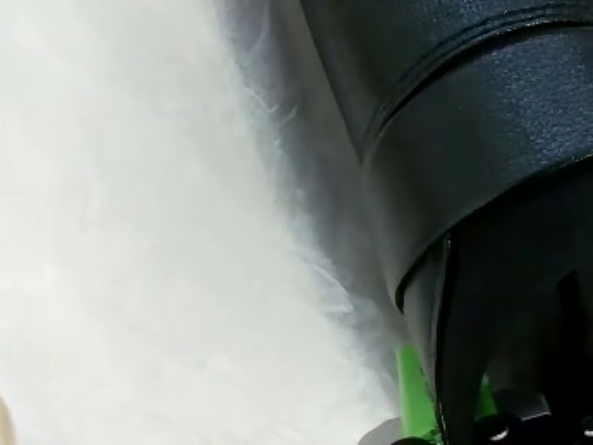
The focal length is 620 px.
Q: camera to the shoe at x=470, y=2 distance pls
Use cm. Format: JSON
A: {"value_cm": 9.4}
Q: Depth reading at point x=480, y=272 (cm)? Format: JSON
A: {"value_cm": 8.9}
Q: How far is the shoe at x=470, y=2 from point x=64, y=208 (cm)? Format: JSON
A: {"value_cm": 17.0}
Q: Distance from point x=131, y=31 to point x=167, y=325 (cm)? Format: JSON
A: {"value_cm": 10.1}
